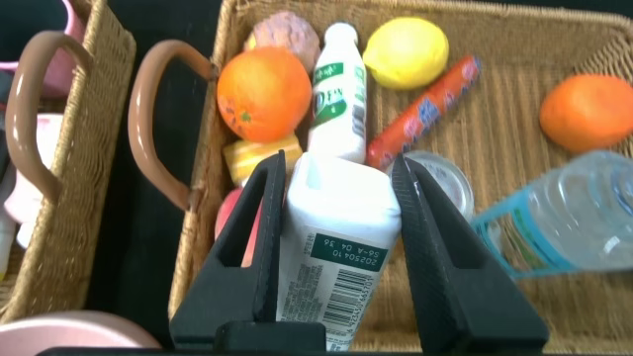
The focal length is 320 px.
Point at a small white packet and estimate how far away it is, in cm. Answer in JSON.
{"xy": [336, 237], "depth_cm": 10.9}
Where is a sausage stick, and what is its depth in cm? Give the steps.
Pixel: (425, 112)
Opposite edges: (414, 102), (434, 124)
Span in the image = √((434 − 414)² + (124 − 102)²) = 30 px
Real span ≈ 2.8 cm
Depth = focal length × real span ÷ span in the image = 320 × 2.8 ÷ 30 = 29.9 cm
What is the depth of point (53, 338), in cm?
17.8
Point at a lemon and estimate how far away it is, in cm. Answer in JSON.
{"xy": [406, 51], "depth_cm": 29.1}
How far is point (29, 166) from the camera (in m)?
0.19
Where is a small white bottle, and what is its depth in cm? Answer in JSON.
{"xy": [337, 94], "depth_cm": 27.8}
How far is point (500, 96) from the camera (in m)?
0.34
